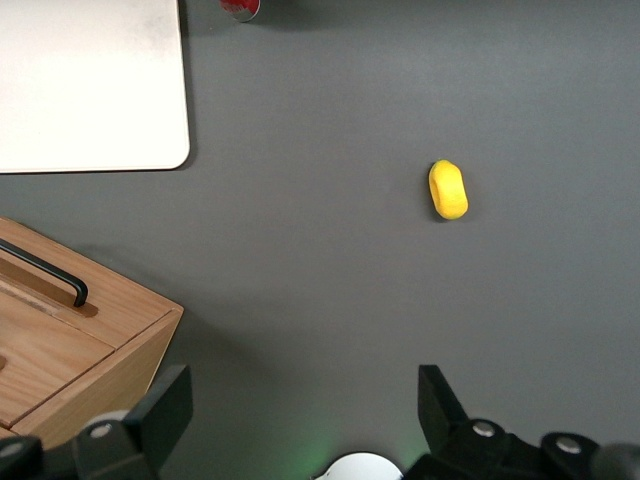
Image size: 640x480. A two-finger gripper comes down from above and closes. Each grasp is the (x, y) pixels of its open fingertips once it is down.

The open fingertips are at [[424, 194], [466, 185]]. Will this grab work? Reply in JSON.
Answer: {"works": true}

